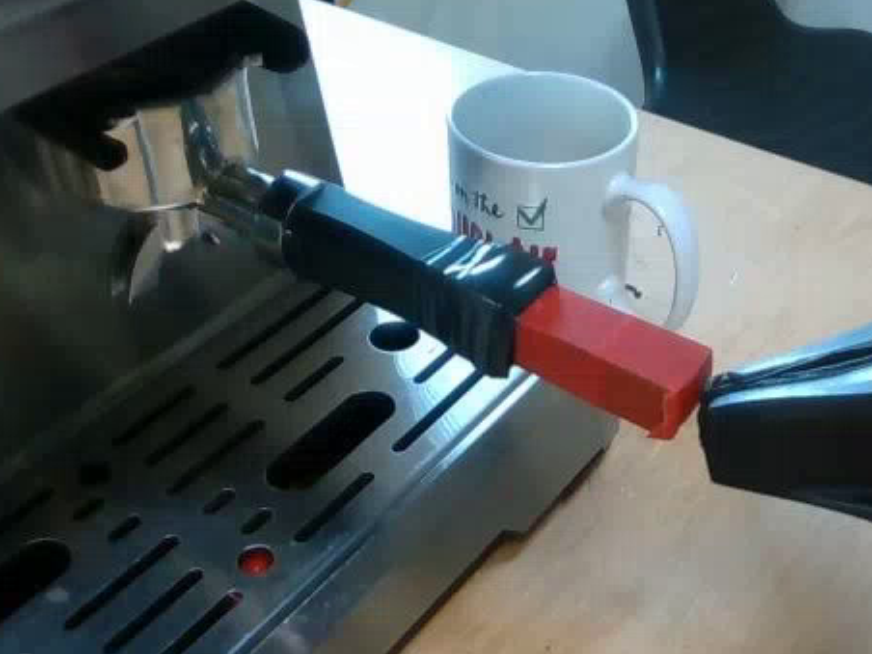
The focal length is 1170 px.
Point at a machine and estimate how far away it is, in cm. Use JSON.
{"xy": [72, 361], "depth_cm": 38.8}
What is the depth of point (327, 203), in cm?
30.9
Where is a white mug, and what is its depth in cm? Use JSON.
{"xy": [548, 178], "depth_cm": 46.6}
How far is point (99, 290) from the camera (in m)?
0.386
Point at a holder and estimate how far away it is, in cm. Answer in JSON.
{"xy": [199, 193], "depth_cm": 32.0}
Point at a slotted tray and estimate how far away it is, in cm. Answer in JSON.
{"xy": [247, 554], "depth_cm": 36.2}
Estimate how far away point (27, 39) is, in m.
0.205
